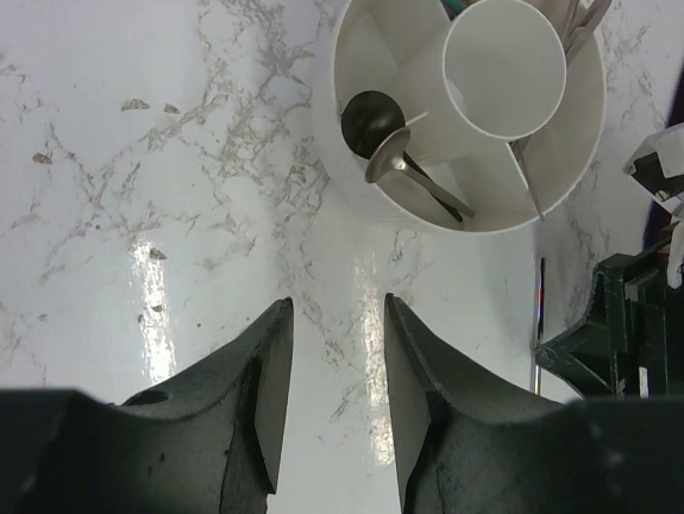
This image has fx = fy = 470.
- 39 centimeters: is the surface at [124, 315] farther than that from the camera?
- No
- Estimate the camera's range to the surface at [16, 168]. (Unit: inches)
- I'd estimate 10.6 inches.
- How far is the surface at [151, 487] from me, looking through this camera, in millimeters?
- Its depth is about 46 millimeters.
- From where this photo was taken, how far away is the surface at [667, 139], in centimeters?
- 21.7 centimeters, roughly.
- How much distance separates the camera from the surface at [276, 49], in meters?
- Roughly 0.297 meters from the viewpoint.
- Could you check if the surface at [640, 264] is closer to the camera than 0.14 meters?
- No
